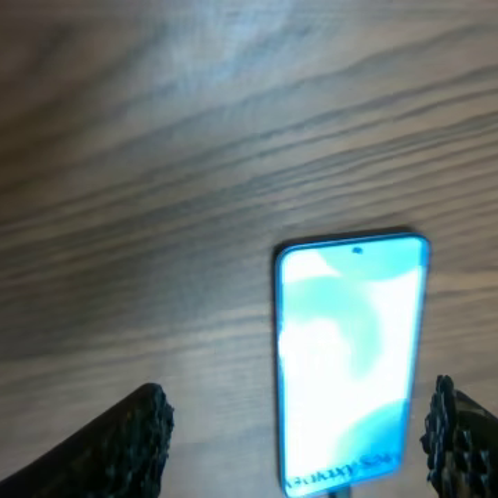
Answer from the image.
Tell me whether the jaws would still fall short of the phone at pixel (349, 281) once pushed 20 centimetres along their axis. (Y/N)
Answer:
N.
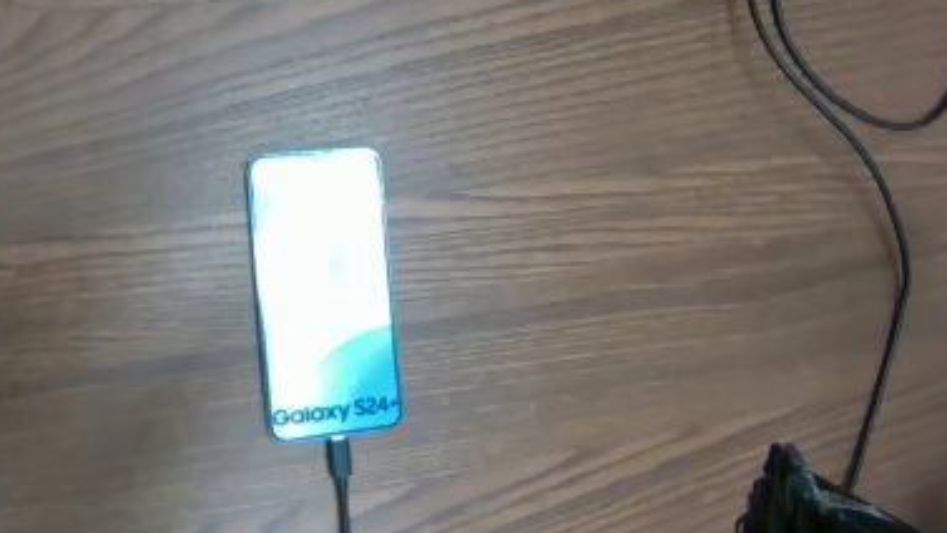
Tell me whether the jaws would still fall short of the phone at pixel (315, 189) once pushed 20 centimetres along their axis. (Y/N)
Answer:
Y.
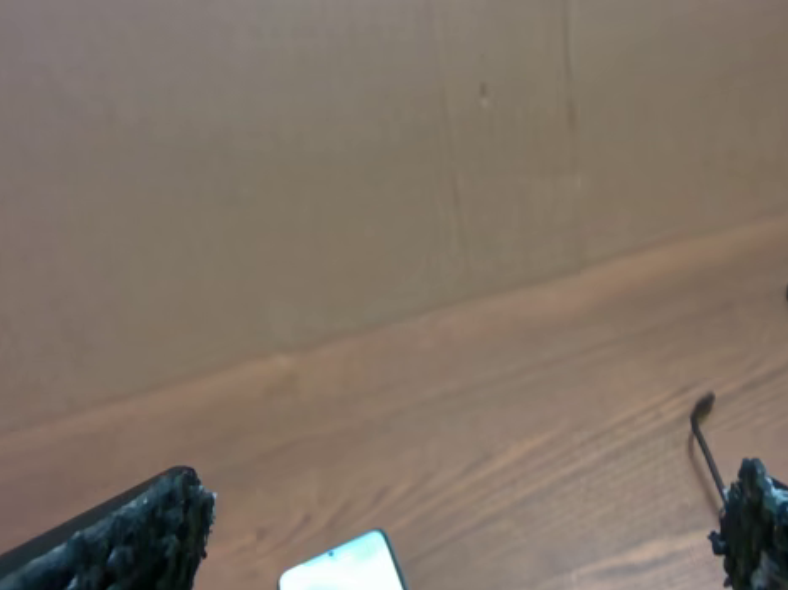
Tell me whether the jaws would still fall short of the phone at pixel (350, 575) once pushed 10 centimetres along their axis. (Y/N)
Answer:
Y.
